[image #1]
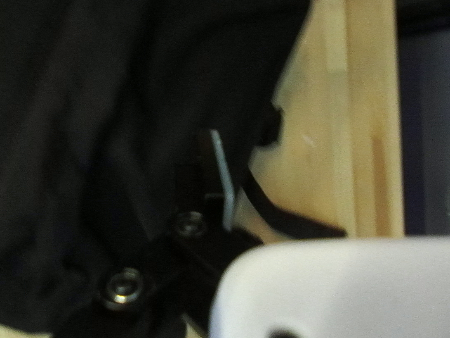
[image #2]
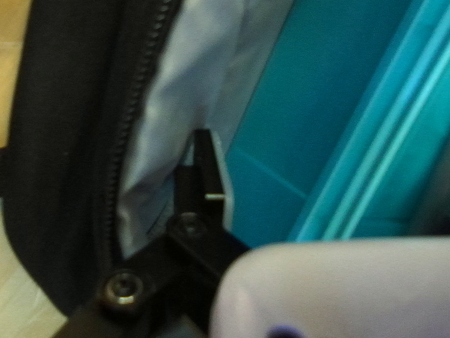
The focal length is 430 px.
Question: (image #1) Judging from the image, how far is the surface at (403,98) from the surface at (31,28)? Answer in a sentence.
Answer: I get 0.575m.

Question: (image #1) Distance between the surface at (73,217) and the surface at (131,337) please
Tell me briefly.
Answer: Straight line: 0.207m.

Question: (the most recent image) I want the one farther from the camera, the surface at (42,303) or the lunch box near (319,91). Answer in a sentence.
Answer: The surface at (42,303) is further away.

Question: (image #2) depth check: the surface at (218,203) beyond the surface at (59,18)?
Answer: no

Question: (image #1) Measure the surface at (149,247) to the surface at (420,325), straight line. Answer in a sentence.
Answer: My estimate is 0.064m.

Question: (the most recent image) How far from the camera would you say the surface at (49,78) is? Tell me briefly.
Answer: Looks like 0.158m.

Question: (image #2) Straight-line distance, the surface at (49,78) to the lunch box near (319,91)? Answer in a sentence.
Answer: My estimate is 0.114m.

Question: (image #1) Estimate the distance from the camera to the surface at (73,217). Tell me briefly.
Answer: Approximately 0.287m.

